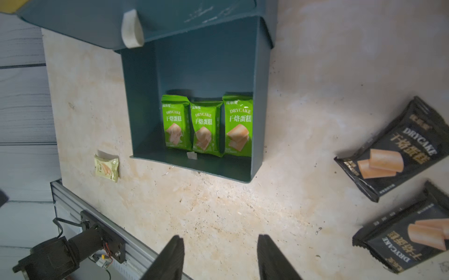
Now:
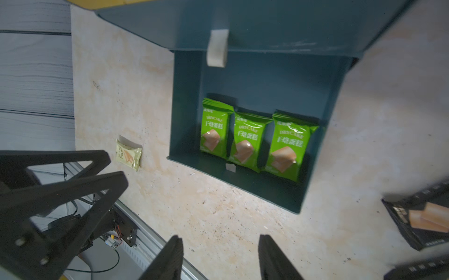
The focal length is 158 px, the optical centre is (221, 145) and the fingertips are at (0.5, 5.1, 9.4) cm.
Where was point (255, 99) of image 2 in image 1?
[207, 87]
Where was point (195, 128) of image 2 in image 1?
[160, 127]
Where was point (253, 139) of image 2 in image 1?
[209, 124]
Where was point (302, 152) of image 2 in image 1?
[251, 126]
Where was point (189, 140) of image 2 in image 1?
[156, 139]
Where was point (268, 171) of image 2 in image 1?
[228, 153]
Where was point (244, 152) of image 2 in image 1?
[204, 139]
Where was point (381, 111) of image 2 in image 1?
[315, 72]
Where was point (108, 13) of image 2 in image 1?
[26, 13]
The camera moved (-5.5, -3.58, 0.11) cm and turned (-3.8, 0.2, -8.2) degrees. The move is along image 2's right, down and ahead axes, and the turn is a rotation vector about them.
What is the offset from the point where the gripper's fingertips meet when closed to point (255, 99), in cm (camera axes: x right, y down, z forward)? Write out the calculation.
Same point in image 1: (207, 87)
Lens distortion: small
Without the rotation = (207, 87) rotated by (3.8, -0.2, 8.2) degrees = (215, 73)
Disparity in x = 215 − 255 = -40 px
Pixels from centre = 215 − 221 = -6 px
Depth = (focal length × move right − pixels from centre × move ahead) ÷ disparity = (158 × (-5.5) − (-6) × 0.11) ÷ (-40) = (-869 − (-0.66)) ÷ (-40) = -868.34 ÷ (-40) = 21.7 cm
Right of the camera ≈ 4.6 cm
Down from the camera ≈ -5.8 cm
Offset = (right, down, depth) − fingertips = (4.6, -5.8, 21.7) − (0.5, 5.1, 9.4) = (4.1, -10.9, 12.3) cm
If I closed now, would that point be between the fingertips? no
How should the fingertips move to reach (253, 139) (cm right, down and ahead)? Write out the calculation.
Same point in image 1: (209, 124)
Lens distortion: small
Without the rotation = (209, 124) rotated by (3.8, -0.2, 8.2) degrees = (212, 112)
Disparity in x = 212 − 253 = -41 px
Pixels from centre = 212 − 221 = -9 px
Depth = (focal length × move right − pixels from centre × move ahead) ÷ disparity = (158 × (-5.5) − (-9) × 0.11) ÷ (-41) = (-869 − (-0.99)) ÷ (-41) = -868.01 ÷ (-41) = 21.2 cm
Right of the camera = (x − centre x) × depth ÷ focal length = (253 − 221) × 21.2 ÷ 158 = 4.3 cm
Down from the camera = (y − centre y) × depth ÷ focal length = (139 − 145) × 21.2 ÷ 158 = -0.8 cm
Offset = (right, down, depth) − fingertips = (4.3, -0.8, 21.2) − (0.5, 5.1, 9.4) = (3.8, -5.9, 11.8) cm
If I closed now, would that point be between the fingertips? no
